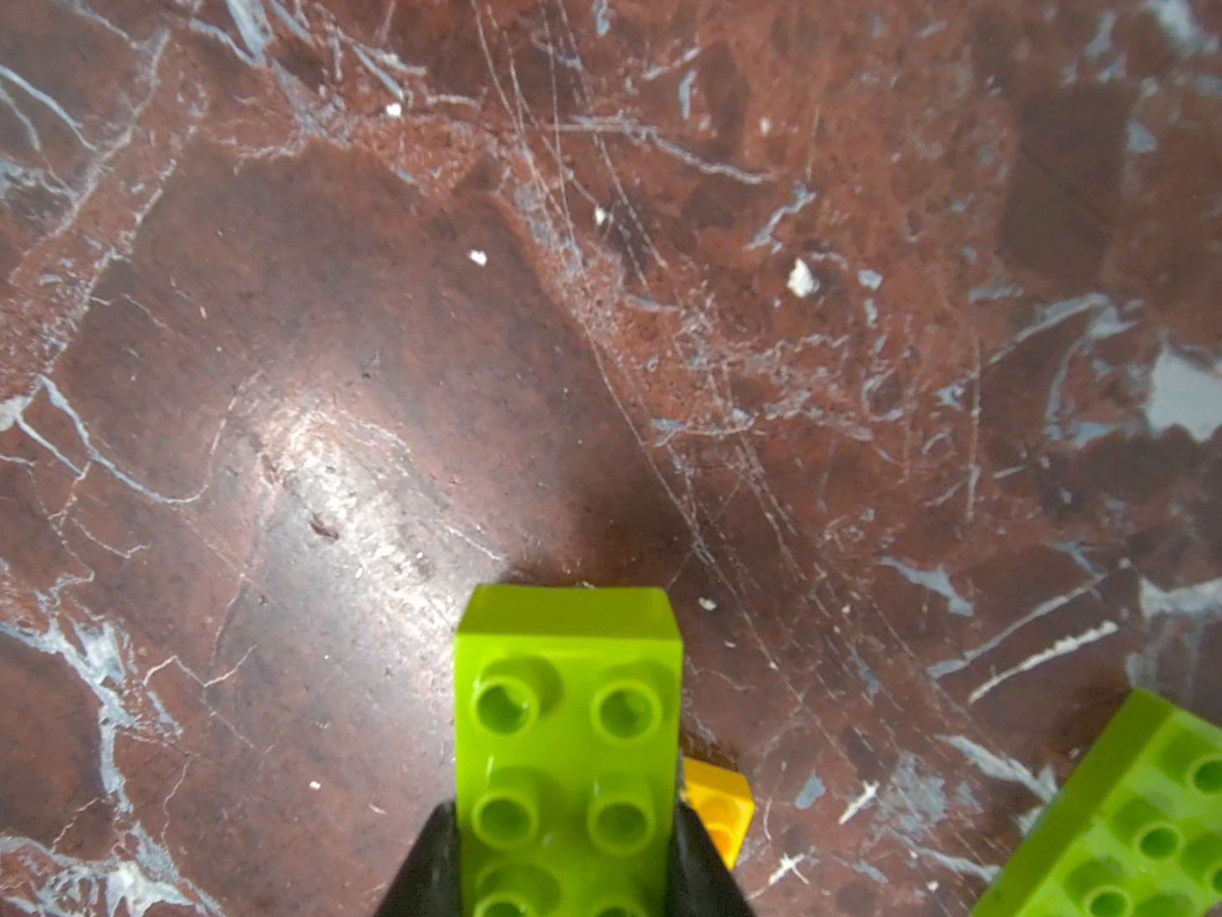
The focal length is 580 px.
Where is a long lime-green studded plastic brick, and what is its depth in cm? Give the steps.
Position in the image: (569, 657)
Opposite edges: (458, 796), (674, 796)
Size in pixels = 674 - 458 = 216 px
Physical size ~ 3.0 cm
Depth = focal length * physical size / size in pixels = 580 * 3.0 / 216 = 8.1 cm
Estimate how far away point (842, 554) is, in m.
0.123
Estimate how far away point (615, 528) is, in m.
0.127
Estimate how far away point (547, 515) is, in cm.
12.8
